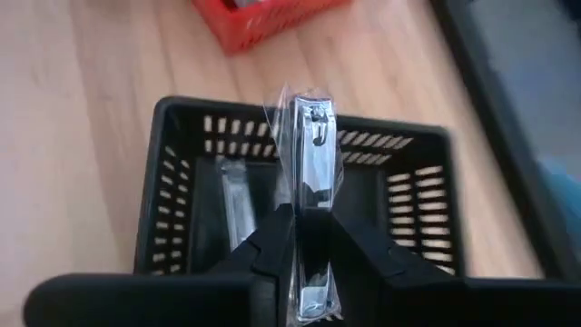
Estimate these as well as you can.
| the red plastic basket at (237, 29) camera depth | 17cm |
